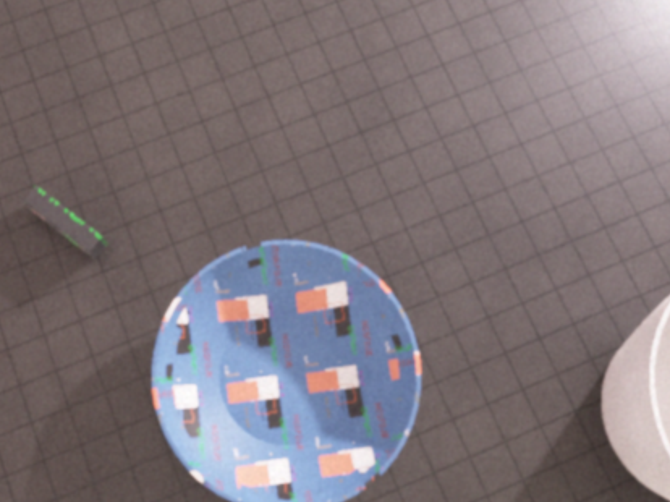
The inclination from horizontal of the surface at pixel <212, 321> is 36 deg.
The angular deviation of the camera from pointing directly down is 13 deg.
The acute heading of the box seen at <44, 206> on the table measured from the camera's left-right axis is 36 deg.
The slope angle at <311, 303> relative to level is 32 deg.
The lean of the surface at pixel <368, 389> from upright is 57 deg.
